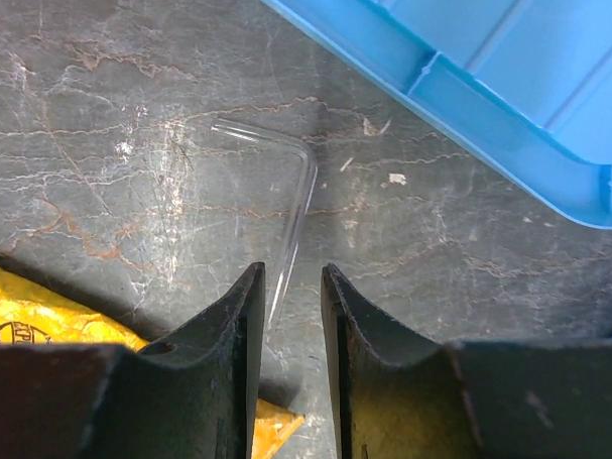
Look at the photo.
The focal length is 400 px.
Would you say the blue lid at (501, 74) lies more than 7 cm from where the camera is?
Yes
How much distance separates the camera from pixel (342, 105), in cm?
16.3
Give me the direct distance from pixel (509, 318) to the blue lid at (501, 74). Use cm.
11.5
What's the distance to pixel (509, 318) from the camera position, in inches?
7.8
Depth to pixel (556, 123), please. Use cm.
16.3
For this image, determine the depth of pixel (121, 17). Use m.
0.150
